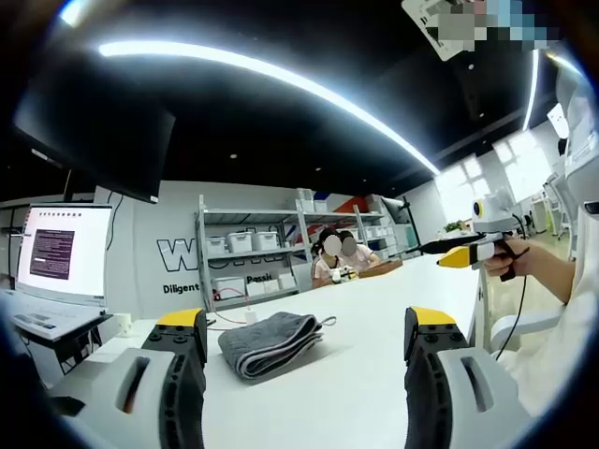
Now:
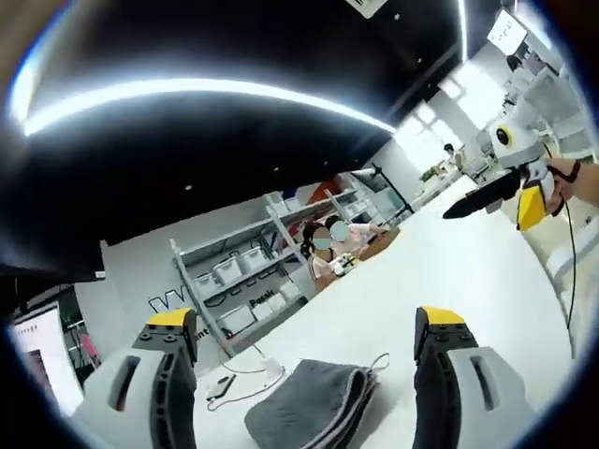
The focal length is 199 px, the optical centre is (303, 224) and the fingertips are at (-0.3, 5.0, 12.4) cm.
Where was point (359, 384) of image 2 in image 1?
[310, 326]
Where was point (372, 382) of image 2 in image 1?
[318, 329]
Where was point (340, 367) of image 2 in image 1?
[302, 316]
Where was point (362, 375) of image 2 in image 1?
[314, 321]
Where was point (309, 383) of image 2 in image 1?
[279, 321]
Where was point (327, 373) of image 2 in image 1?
[292, 318]
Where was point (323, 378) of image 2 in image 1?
[289, 320]
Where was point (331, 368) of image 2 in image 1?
[296, 316]
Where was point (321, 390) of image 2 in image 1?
[285, 325]
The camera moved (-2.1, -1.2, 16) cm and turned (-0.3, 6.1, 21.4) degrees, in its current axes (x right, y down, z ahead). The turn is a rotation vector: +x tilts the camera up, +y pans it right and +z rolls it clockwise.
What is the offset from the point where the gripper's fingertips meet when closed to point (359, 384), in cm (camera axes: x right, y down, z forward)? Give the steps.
In image 1: (310, 326)
Lens distortion: too large to triangulate
Depth by eye ≈ 16.6 cm
Right of the camera ≈ 6.4 cm
Down from the camera ≈ 18.5 cm
From the fingertips = (right, down, depth) − fingertips = (6.4, 18.5, 16.6) − (-0.3, 5.0, 12.4) = (6.7, 13.5, 4.2) cm
Between the fingers? no
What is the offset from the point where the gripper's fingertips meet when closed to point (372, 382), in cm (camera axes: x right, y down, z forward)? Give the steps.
In image 1: (318, 329)
Lens distortion: too large to triangulate
Depth by eye ≈ 17.9 cm
Right of the camera ≈ 8.7 cm
Down from the camera ≈ 19.9 cm
From the fingertips = (right, down, depth) − fingertips = (8.7, 19.9, 17.9) − (-0.3, 5.0, 12.4) = (9.0, 14.9, 5.5) cm
Between the fingers? no
